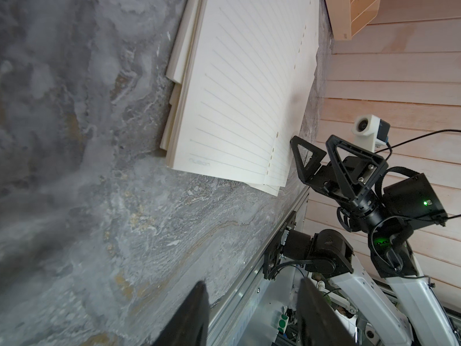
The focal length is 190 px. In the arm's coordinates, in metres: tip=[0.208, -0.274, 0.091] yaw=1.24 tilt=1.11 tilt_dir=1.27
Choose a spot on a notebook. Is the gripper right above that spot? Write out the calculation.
Notebook: pixel (234, 120)
Where the gripper would land: (148, 236)
Offset right in the picture ≈ 0.086 m
Offset up in the picture ≈ 0.056 m
Picture right, in the arm's axes = (cos(yaw), sin(yaw)) = (cos(1.24), sin(1.24)) = (0.325, 0.946)
Picture up, in the arm's axes = (-sin(yaw), cos(yaw)) = (-0.946, 0.325)
Move = offset right × picture right + offset up × picture up = 0.086 × (0.325, 0.946) + 0.056 × (-0.946, 0.325) = (-0.025, 0.100) m
Goal = tip + move = (0.208, -0.274) + (-0.025, 0.100) = (0.183, -0.174) m
Length of the move = √((-0.025)² + 0.100²) = 0.103 m
Lined up (within 0.02 m)? 0.103 ≥ 0.02, so no
